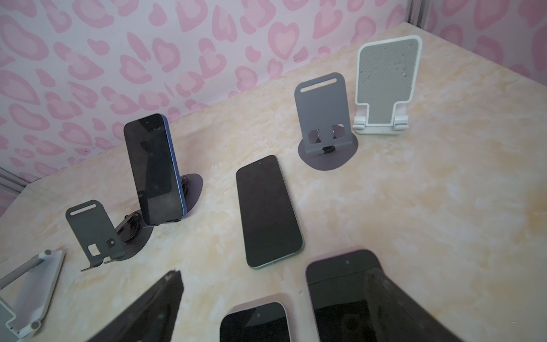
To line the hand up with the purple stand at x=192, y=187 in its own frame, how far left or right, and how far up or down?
Move the gripper 13.4 centimetres left and 8.5 centimetres down.
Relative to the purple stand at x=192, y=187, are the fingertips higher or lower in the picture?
In the picture, the fingertips appear lower than the purple stand at x=192, y=187.
